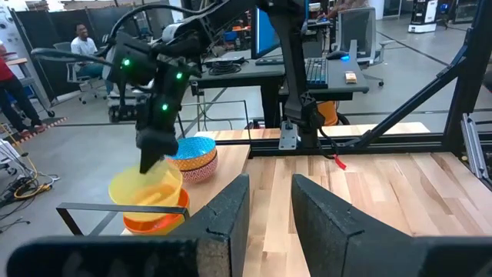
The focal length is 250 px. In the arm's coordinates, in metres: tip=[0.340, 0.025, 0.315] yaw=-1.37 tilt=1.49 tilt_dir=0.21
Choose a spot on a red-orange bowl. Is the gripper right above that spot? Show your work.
Red-orange bowl: at (157, 222)
Spot straight below the gripper: below the picture
Error right in the picture ≈ -0.188 m
Error up in the picture ≈ 0.226 m
Picture right, in the arm's axes = (cos(yaw), sin(yaw)) = (cos(-1.37), sin(-1.37)) = (0.199, -0.980)
Picture up, in the arm's axes = (-sin(yaw), cos(yaw)) = (0.980, 0.199)
Move = error right * picture right + error up * picture up = -0.188 * (0.199, -0.980) + 0.226 * (0.980, 0.199) = (0.184, 0.229) m
Goal = tip + move = (0.340, 0.025) + (0.184, 0.229) = (0.524, 0.254) m
Length of the move = sqrt(0.184^2 + 0.229^2) = 0.294 m
Lined up (within 0.02 m)? 0.294 >= 0.02, so no
